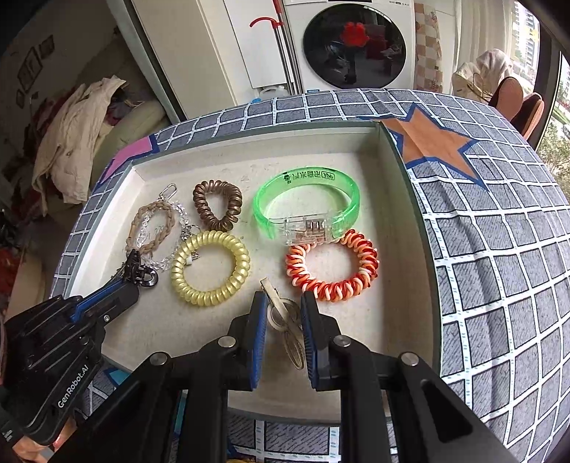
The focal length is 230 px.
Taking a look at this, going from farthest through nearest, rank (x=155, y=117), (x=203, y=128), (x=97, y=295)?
(x=155, y=117) → (x=203, y=128) → (x=97, y=295)

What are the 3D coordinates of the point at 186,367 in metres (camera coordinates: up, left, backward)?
(-0.049, 0.035, -0.065)

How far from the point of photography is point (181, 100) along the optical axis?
81.3 cm

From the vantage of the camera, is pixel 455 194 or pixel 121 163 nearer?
pixel 455 194

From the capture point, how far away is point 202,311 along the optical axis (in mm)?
139

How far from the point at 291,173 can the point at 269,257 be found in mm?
71

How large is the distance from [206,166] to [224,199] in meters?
0.06

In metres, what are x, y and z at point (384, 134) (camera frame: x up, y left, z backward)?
(0.083, -0.083, -0.164)

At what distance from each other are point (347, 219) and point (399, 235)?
4.2cm

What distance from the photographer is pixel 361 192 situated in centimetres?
17.1

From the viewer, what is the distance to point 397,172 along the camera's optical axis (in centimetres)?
14.7

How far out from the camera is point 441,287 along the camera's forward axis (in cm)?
11.9

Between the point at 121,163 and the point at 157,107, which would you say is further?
the point at 157,107

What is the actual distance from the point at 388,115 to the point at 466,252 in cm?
19.0

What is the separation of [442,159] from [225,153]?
0.22 m

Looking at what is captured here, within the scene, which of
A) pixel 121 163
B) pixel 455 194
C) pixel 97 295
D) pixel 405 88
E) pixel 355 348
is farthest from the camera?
pixel 405 88

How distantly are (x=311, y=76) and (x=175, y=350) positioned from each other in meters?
1.19

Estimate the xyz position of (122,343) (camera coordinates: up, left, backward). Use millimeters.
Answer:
(-91, 135, -133)

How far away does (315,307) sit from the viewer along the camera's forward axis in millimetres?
101

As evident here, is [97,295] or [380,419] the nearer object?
[380,419]

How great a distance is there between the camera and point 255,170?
20.9 cm

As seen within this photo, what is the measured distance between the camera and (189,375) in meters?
0.06

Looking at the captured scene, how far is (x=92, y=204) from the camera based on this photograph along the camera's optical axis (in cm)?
27.9
